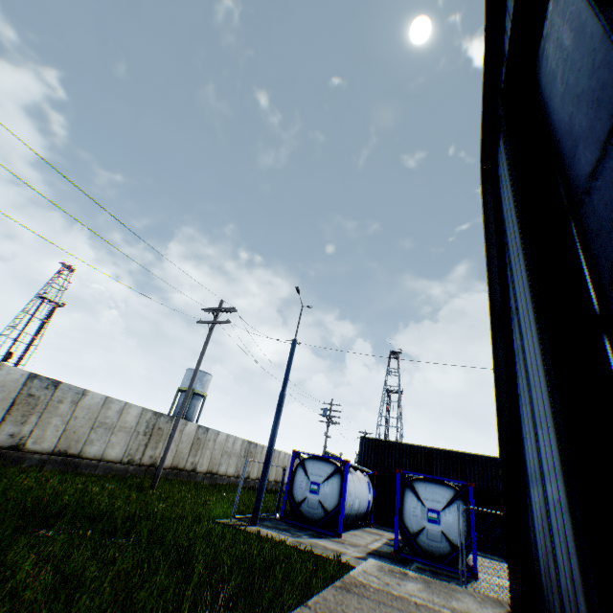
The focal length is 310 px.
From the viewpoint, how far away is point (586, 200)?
4602 mm

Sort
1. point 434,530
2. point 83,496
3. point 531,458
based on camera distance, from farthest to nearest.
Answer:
point 434,530, point 83,496, point 531,458

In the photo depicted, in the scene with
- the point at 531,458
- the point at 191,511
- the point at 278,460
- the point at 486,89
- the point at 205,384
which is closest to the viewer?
the point at 531,458

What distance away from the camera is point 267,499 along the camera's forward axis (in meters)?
19.4

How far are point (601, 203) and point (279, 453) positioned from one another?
33.1 metres

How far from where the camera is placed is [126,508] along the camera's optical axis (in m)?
9.59

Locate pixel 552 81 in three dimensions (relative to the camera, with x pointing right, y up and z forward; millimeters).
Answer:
(4712, 4308, 5879)

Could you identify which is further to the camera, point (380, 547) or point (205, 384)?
point (205, 384)

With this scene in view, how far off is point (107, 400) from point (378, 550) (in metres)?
14.5

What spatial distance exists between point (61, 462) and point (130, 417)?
3.52 metres

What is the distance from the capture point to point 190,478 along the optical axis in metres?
20.8

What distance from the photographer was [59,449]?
45.4 feet

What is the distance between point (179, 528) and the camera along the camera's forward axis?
8.26 meters

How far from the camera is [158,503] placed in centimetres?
1155

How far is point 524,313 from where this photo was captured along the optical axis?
626 centimetres

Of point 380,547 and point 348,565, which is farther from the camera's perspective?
point 380,547

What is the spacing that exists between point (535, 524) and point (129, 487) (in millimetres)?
14545

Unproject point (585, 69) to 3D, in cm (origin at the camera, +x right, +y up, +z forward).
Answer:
(413, 350, 453)

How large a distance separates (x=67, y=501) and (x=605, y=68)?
14739 mm

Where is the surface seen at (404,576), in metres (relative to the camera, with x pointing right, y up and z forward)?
(2.25, -6.18, 7.02)

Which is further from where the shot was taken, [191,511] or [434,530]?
[434,530]

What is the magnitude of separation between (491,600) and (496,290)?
23.3ft

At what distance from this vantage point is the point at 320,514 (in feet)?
45.4
